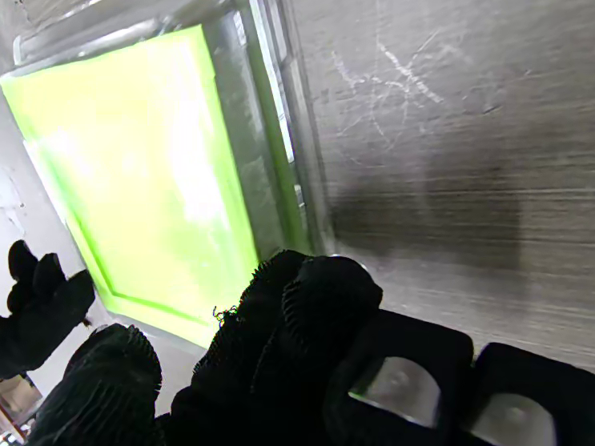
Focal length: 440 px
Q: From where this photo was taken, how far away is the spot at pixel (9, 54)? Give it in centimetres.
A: 21 centimetres
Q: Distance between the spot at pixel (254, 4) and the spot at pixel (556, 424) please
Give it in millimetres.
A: 114 millimetres
